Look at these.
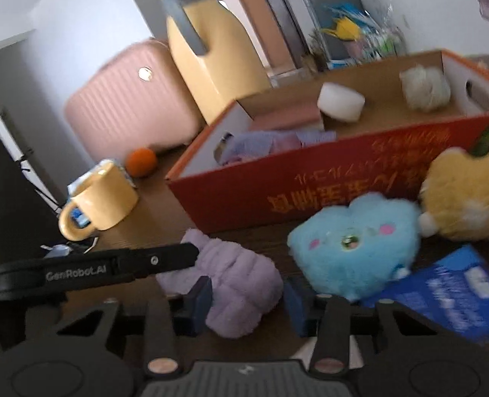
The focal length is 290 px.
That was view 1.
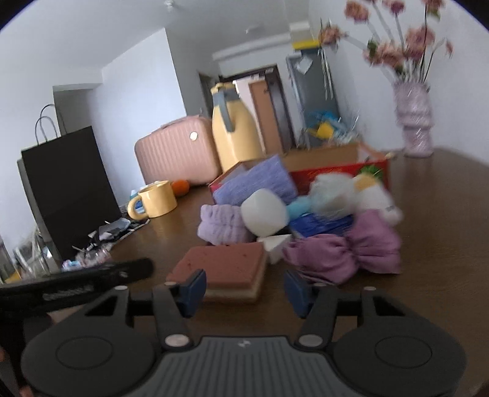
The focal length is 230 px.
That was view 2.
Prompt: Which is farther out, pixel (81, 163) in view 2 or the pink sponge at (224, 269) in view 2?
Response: pixel (81, 163) in view 2

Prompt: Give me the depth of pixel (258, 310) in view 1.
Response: about 16.6 centimetres

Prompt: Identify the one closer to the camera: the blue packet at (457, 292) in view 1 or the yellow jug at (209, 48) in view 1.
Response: the blue packet

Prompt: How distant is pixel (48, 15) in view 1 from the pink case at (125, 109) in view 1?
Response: about 333.0 centimetres

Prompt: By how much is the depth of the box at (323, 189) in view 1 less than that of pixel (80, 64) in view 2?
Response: 191.0 centimetres

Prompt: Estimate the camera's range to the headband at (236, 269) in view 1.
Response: about 16.9 centimetres

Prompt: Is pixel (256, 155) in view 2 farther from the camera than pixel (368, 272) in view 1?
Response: yes

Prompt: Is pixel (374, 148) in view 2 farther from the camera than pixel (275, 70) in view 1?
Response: no

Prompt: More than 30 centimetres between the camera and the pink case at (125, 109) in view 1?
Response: yes

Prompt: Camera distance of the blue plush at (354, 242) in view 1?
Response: about 15.3 centimetres

